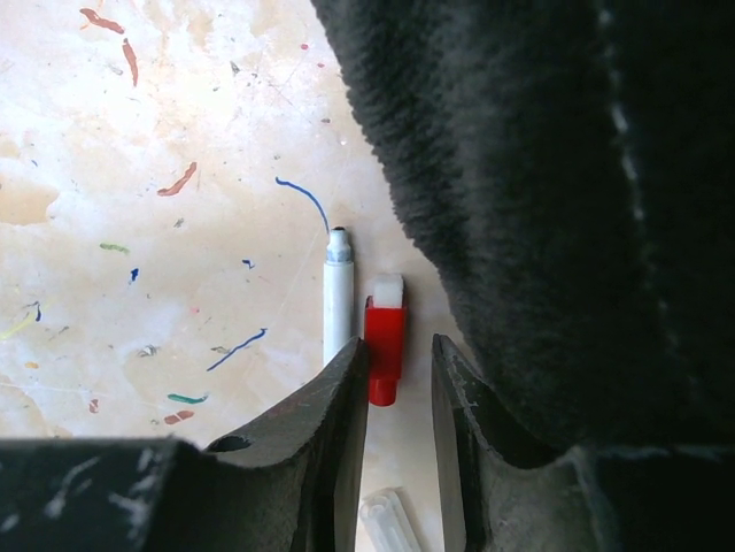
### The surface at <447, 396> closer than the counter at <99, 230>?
yep

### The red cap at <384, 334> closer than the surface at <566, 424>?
nope

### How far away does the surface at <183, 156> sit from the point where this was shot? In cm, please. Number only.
15.1

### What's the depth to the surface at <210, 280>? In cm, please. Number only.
16.0

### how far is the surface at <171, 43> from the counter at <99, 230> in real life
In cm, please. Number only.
5.9

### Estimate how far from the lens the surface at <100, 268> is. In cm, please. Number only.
16.1

